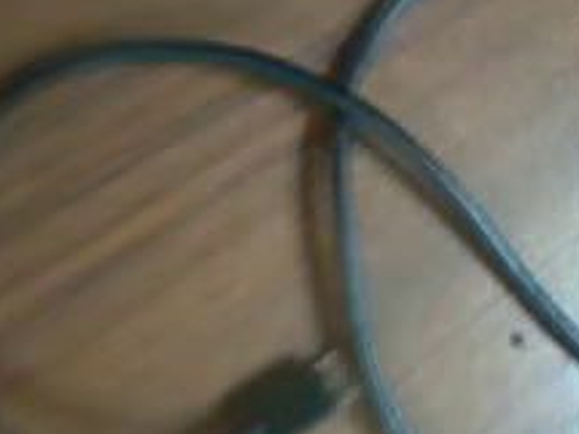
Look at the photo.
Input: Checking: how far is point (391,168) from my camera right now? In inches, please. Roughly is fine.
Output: 10 in
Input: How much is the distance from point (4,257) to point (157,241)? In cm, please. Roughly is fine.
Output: 4 cm
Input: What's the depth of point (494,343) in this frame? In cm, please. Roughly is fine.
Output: 25 cm
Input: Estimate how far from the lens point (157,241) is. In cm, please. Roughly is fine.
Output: 24 cm
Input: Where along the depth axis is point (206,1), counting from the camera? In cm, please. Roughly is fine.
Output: 24 cm
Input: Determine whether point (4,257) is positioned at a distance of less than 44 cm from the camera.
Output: yes
